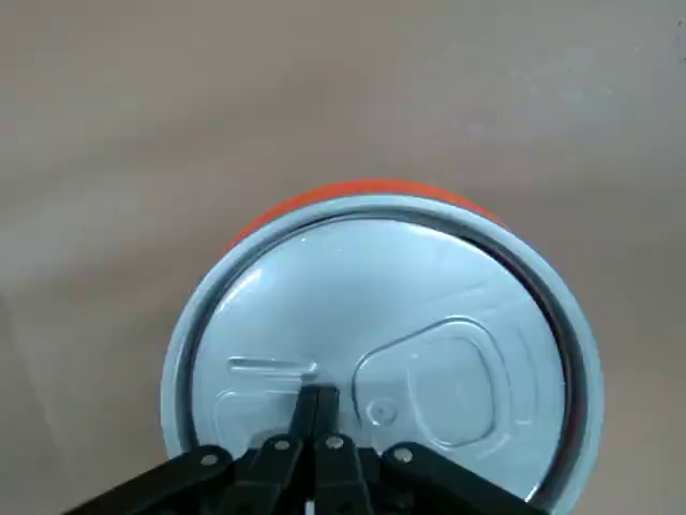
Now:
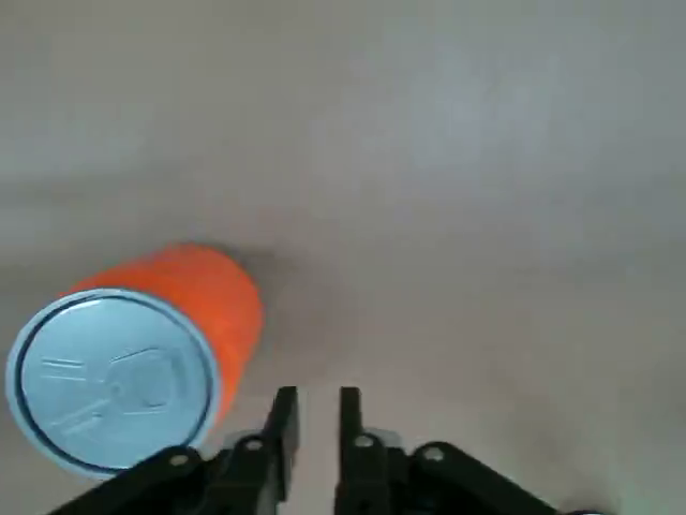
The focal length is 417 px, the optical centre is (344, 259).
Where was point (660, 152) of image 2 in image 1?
out of view
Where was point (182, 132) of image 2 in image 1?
[337, 23]
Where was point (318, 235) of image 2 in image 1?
[552, 154]
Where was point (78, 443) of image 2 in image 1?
out of view
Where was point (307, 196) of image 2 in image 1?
[530, 96]
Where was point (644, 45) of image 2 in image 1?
out of view
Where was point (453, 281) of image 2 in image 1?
out of view
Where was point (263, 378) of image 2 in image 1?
hidden
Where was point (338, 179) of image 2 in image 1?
[577, 62]
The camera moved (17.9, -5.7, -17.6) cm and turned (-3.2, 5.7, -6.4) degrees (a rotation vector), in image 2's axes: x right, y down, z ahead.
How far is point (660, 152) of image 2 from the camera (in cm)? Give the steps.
Match in image 1: out of view, so can't triangulate
Depth ≈ 52.8 cm
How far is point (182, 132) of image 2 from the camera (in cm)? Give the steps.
Match in image 1: (337, 23)
Lens distortion: small
Corrected for the turn = (337, 23) rotated by (3.2, -5.7, 6.4) degrees = (323, -11)
Parallax in y = -11 - 132 = -143 px
Pixels from centre = -11 - 259 = -270 px
Depth = (focal length × move down - pixels from centre × move ahead) / parallax = (417 × (-5.7) - (-270) × (-17.6)) / (-143) = (-2376.9 - 4752) / (-143) = -7128.9 / (-143) = 49.9 cm
